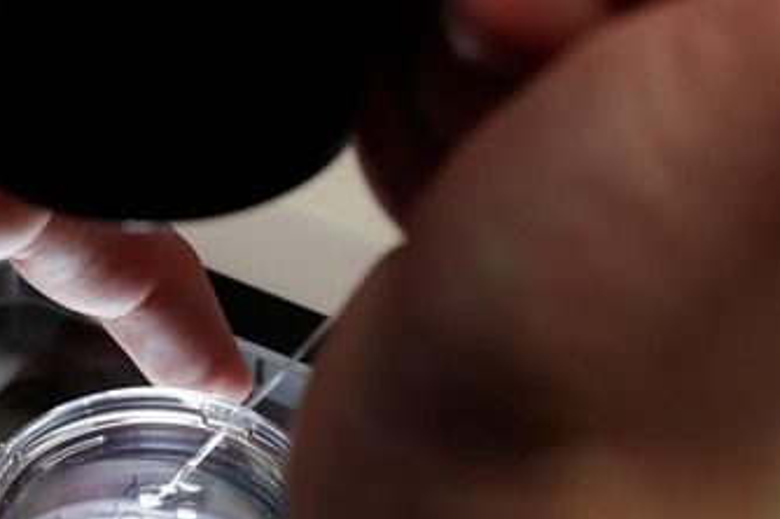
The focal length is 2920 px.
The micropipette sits 46 cm from the camera.
